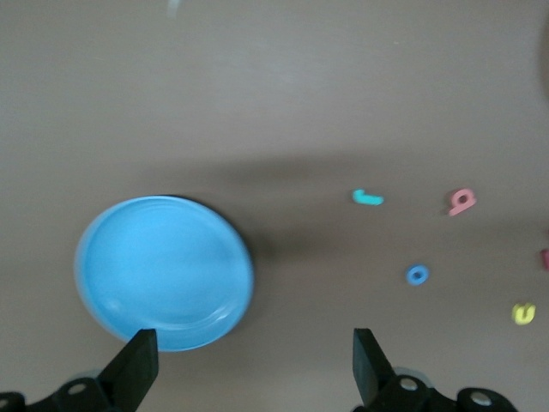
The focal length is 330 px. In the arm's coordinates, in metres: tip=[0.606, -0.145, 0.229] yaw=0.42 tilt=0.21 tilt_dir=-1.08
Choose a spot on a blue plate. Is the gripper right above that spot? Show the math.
Blue plate: at (163, 265)
Going straight down, the gripper lands at: (264, 203)
Offset right in the image ≈ -0.124 m
Offset up in the image ≈ -0.073 m
Image right, in the arm's axes = (cos(yaw), sin(yaw)) = (cos(0.42), sin(0.42)) = (0.913, 0.408)
Image up, in the arm's axes = (-sin(yaw), cos(yaw)) = (-0.408, 0.913)
Move = offset right * image right + offset up * image up = -0.124 * (0.913, 0.408) + (-0.073) * (-0.408, 0.913) = (-0.083, -0.117) m
Goal = tip + move = (0.606, -0.145) + (-0.083, -0.117) = (0.523, -0.262) m
Distance to move = sqrt((-0.083)^2 + (-0.117)^2) = 0.143 m
Lined up (within 0.02 m)? 0.143 >= 0.02, so no
